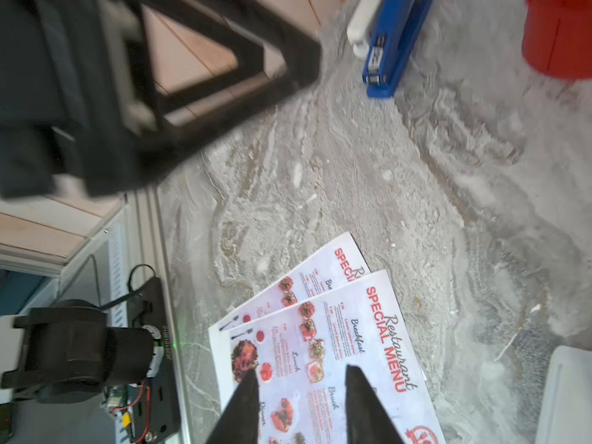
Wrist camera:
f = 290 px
Is the top menu located at column 328, row 368 nearer than 20 centimeters to the camera or not?
no
Can you tell me which is farther away, the surface at column 458, row 297 or the surface at column 469, row 6?
surface at column 469, row 6
How much distance separates the camera from the surface at column 145, row 428 (centimetres)?
34.8
Depth reading at the surface at column 268, row 98 (centimetres)?
9.6
The surface at column 267, row 331 vs the surface at column 248, row 428, which is nearer the lens?
surface at column 248, row 428
Depth reading at the surface at column 241, row 313 (centimetres)?
34.0
